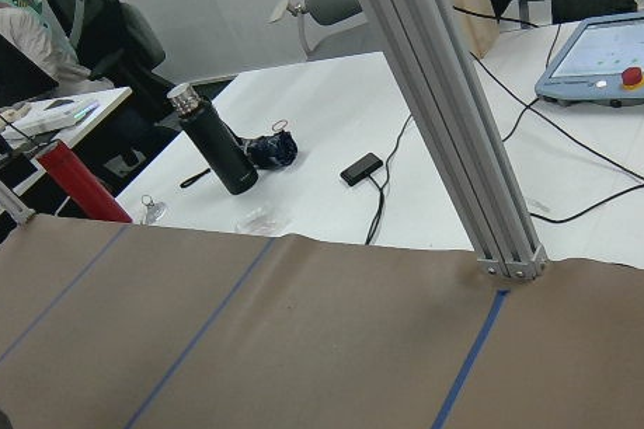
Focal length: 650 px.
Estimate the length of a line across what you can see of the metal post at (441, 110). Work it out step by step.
Real span ≈ 6.3 cm
Edge pixels: (417, 122), (481, 92)
Apparent span = √((481 − 417)² + (122 − 92)²) = 71 px
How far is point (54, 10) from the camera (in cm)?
287.6
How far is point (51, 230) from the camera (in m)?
1.332
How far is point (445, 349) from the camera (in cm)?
65.9
